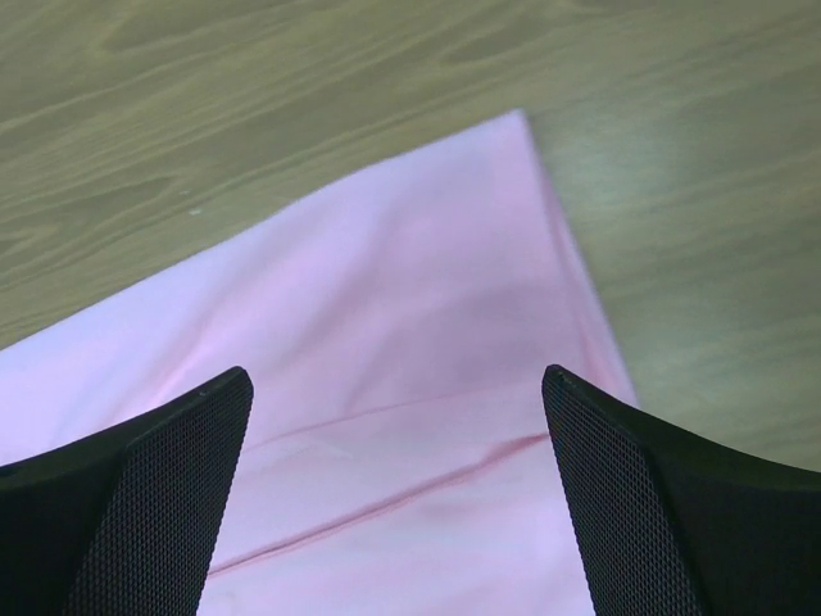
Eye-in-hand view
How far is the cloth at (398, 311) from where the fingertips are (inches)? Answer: About 3.7 inches.
